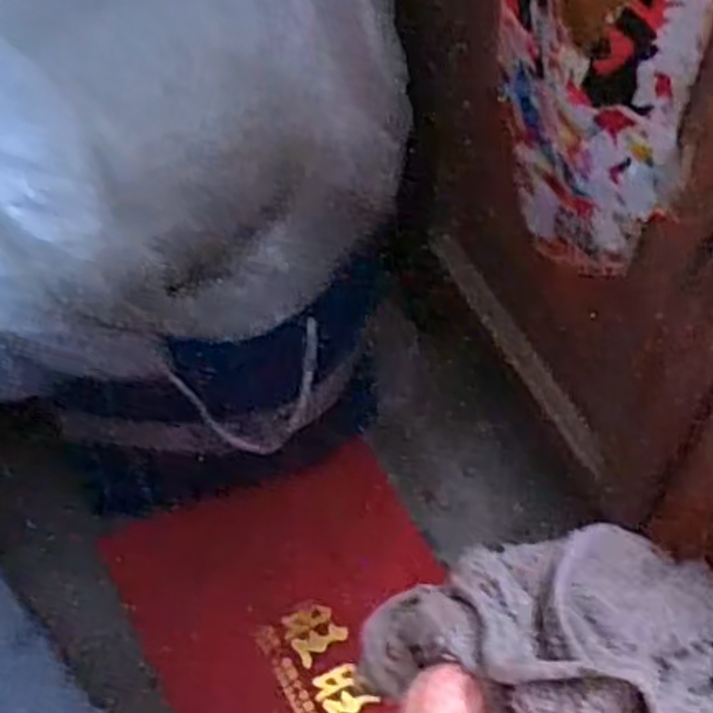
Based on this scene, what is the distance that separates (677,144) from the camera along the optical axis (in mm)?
493

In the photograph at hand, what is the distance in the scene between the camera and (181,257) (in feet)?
1.923

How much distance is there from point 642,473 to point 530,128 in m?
0.230

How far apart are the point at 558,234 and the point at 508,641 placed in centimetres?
43.1

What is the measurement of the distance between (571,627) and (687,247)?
0.321 meters

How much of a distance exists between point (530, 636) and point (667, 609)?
4.1 centimetres

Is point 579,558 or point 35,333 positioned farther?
point 35,333

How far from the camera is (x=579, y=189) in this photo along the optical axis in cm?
58.8

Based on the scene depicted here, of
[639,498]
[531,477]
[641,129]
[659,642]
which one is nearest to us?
[659,642]

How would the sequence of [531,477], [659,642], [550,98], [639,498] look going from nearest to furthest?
[659,642], [550,98], [639,498], [531,477]

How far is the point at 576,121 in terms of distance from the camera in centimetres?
56.8

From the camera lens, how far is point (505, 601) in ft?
0.818

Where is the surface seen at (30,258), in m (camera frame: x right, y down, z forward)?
(-0.164, -0.047, 0.534)

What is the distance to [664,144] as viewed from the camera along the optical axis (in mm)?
502

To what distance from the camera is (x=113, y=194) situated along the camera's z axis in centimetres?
54.4

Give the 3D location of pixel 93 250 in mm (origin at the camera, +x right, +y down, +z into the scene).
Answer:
(-135, -52, 545)

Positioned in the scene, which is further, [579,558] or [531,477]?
[531,477]

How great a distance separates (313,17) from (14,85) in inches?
6.08

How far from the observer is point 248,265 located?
61.6 centimetres

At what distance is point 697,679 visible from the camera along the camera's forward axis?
0.794ft

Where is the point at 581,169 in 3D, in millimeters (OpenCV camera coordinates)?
(130, -105, 580)

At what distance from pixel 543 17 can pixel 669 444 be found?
254mm
